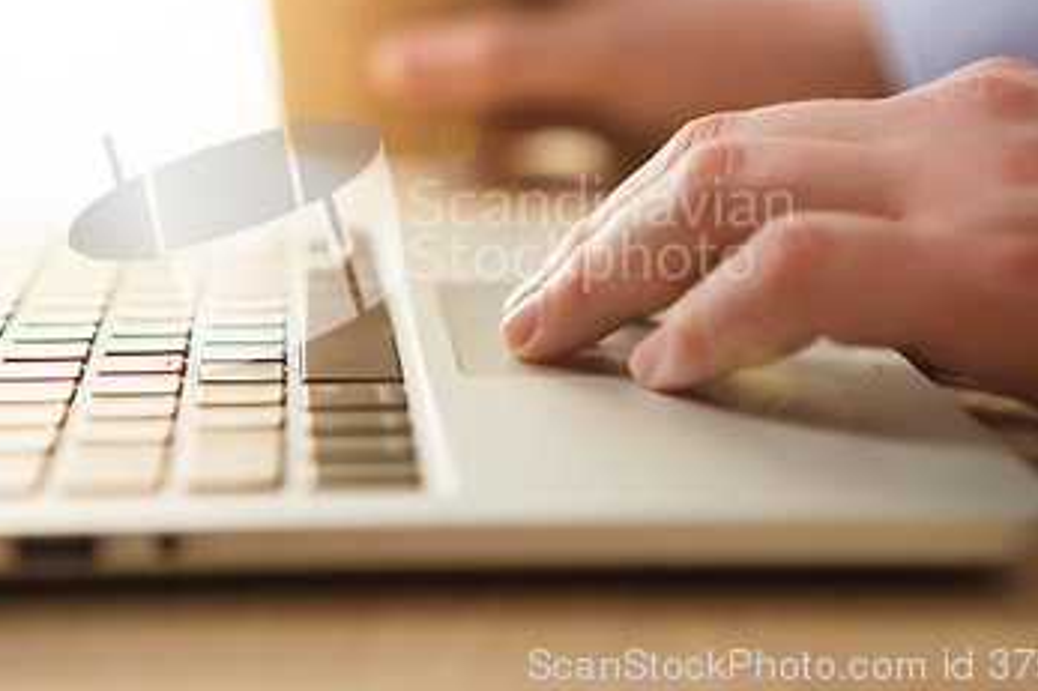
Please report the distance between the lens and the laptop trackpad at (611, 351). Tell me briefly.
Roughly 22.5cm.

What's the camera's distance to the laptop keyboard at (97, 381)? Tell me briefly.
Roughly 20.6cm from the viewpoint.

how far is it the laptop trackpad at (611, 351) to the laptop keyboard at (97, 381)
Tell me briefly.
Just about 9.1cm.

